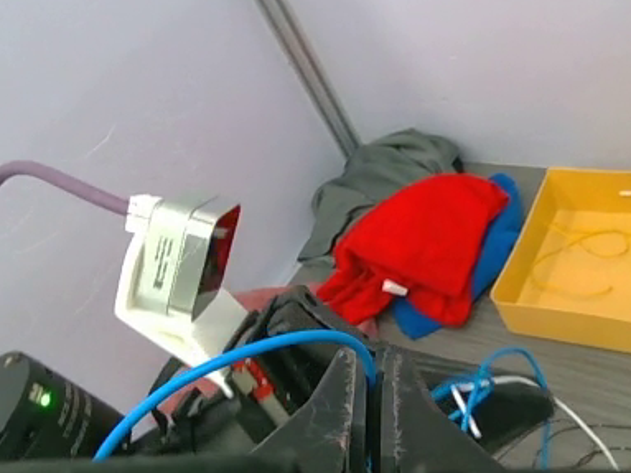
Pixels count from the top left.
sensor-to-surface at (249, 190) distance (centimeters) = 94.9
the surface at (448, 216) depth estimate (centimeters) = 74.7
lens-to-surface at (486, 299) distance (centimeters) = 73.6
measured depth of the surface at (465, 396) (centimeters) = 26.0
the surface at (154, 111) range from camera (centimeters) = 83.6
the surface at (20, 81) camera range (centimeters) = 73.0
